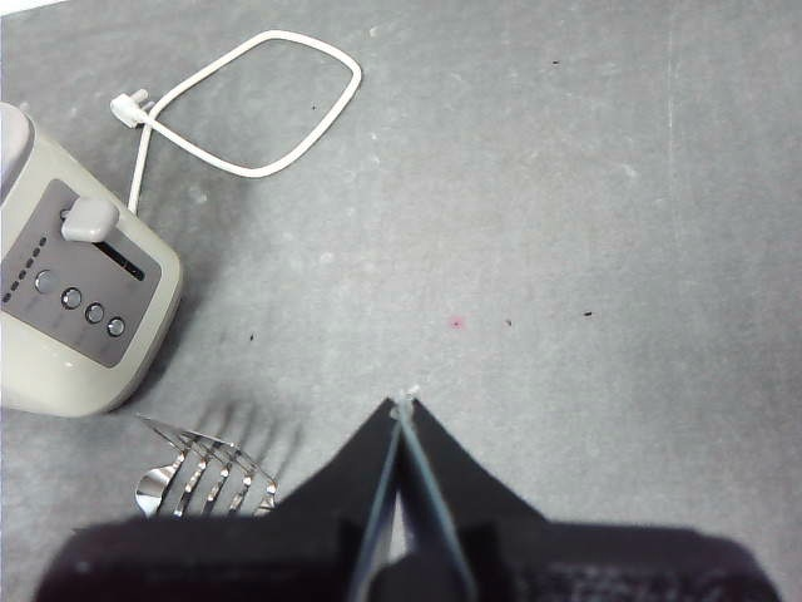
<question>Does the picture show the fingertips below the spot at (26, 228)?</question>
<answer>Yep.</answer>
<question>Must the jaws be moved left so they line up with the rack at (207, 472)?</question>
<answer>yep</answer>
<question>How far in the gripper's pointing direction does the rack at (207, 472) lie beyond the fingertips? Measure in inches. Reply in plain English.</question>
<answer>Along the tool axis, the rack at (207, 472) sits beyond the tool tip by 8.0 in.</answer>
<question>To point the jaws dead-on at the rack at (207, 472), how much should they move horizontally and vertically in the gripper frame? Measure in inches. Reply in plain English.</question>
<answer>The alignment correction needed for the rack at (207, 472) in gripper coordinates is 5.5 in left and 7.0 in down.</answer>
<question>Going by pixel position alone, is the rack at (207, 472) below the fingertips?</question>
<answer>Yep.</answer>
